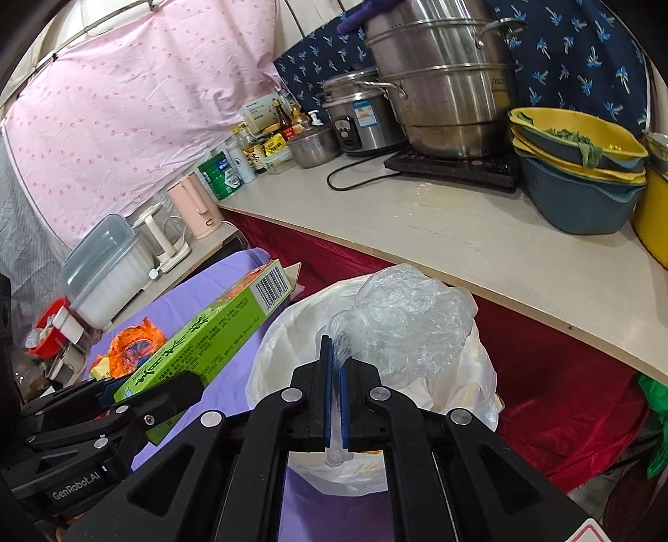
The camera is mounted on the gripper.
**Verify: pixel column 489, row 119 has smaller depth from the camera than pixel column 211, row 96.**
yes

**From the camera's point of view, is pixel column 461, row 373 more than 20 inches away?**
no

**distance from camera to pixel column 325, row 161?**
31.1 inches from the camera.

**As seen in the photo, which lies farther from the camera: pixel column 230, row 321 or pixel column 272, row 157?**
It's pixel column 272, row 157.

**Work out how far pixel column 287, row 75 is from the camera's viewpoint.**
About 37.3 inches.

